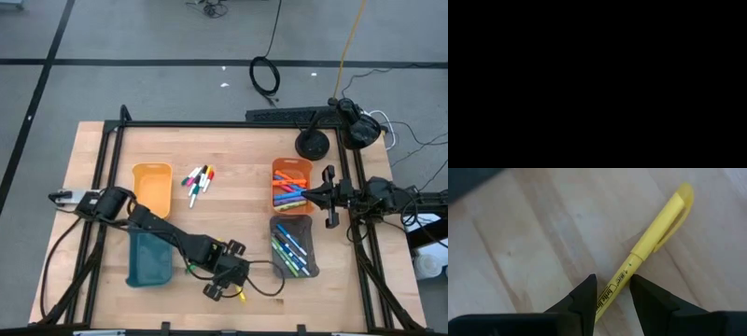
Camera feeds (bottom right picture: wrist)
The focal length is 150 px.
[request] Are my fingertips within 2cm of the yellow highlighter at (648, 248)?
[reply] No
